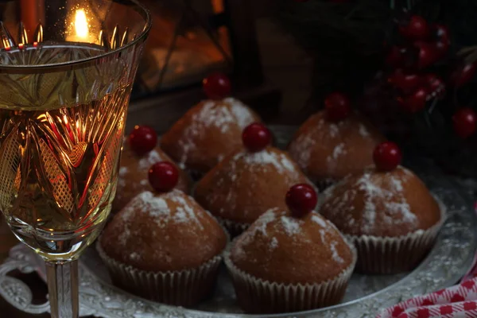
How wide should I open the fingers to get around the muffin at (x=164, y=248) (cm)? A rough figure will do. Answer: 7 cm, roughly.
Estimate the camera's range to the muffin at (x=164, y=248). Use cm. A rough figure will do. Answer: The depth is 68 cm.
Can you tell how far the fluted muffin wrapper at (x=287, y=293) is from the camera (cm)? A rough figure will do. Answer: The camera is 67 cm from the fluted muffin wrapper at (x=287, y=293).
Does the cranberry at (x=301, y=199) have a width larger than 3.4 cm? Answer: nope
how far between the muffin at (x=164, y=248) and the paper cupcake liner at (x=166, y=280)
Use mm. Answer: The distance is about 18 mm.
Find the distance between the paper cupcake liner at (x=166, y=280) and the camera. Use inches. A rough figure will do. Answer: Roughly 27 in.
